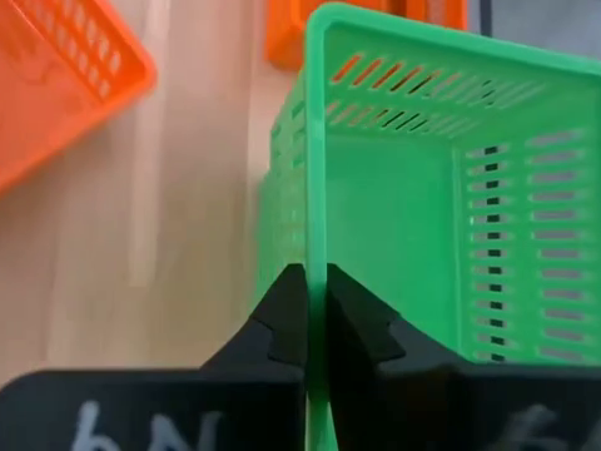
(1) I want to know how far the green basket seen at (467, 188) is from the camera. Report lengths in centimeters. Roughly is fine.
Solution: Somewhere near 19 centimeters.
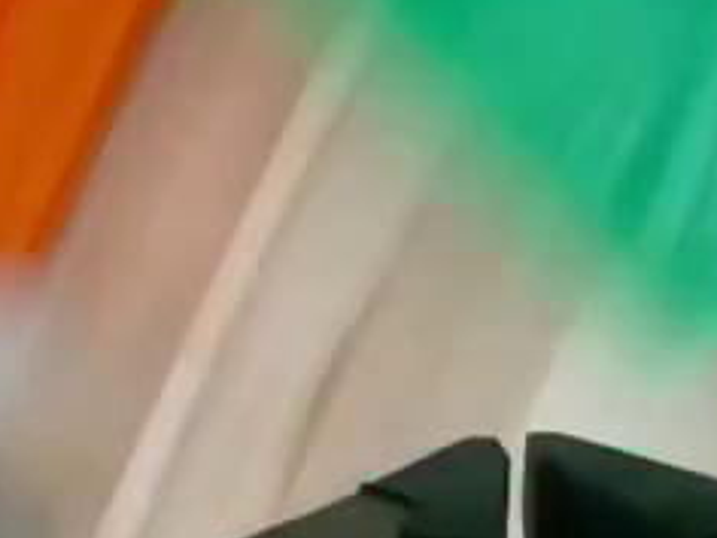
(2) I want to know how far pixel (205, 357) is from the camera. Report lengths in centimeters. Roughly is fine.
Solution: Somewhere near 26 centimeters.
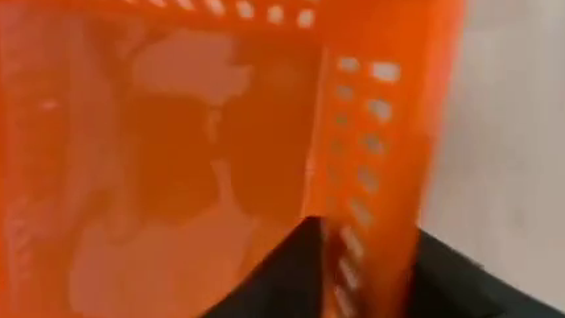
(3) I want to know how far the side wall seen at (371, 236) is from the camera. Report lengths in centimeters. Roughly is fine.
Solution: Somewhere near 9 centimeters.
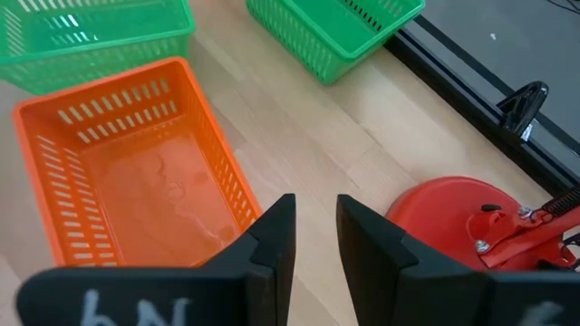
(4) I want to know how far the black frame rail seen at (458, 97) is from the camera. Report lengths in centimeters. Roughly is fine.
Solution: Somewhere near 31 centimeters.
